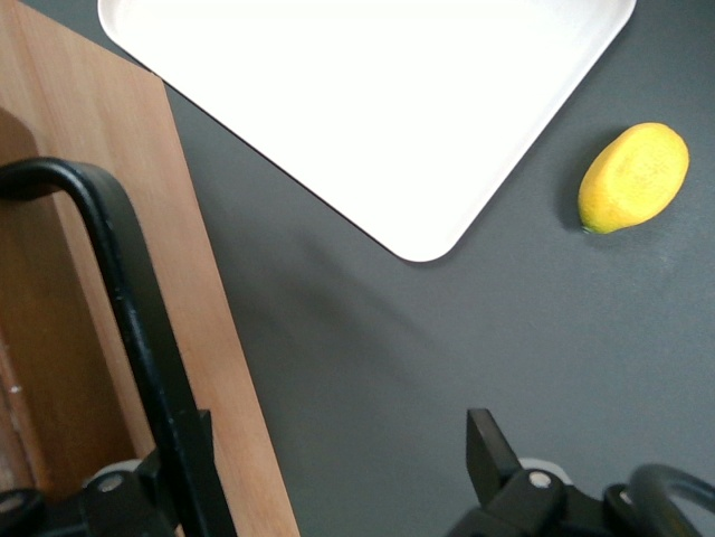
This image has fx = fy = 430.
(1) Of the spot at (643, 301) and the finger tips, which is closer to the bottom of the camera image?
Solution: The finger tips
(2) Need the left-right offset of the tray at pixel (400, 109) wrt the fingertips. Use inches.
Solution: Right 1.5 inches
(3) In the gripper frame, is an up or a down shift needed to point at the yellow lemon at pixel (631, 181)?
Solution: Up
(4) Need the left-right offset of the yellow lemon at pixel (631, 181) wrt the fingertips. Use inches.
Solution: Right 7.6 inches
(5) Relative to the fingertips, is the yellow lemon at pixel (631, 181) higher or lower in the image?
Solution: Higher
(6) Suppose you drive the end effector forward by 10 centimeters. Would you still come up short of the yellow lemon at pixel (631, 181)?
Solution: Yes
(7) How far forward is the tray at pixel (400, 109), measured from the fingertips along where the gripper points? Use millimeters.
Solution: 217 millimeters
